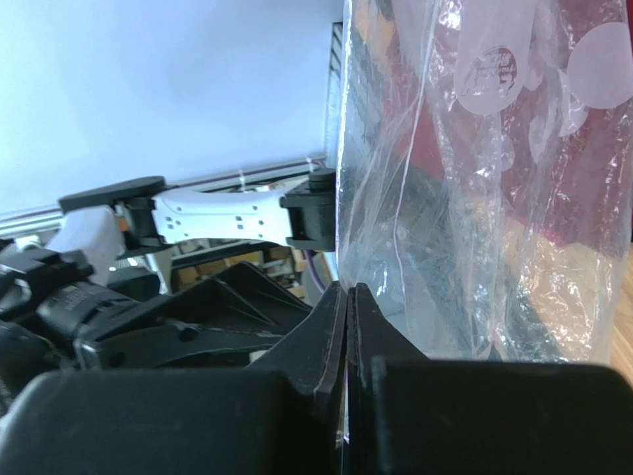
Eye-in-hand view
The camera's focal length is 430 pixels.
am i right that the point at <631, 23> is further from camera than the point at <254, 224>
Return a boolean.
false
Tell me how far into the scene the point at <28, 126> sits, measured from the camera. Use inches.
I'd estimate 28.6 inches.
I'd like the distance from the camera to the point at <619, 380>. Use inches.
Maybe 1.2 inches.
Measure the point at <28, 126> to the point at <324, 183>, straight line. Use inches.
It comes to 22.0 inches.
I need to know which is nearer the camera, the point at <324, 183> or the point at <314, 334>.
The point at <314, 334>.
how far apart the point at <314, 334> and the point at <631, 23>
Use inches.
Roughly 8.2 inches.
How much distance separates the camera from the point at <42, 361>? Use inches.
The depth is 10.5 inches.
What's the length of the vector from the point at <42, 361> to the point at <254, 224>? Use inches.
Approximately 10.7 inches.
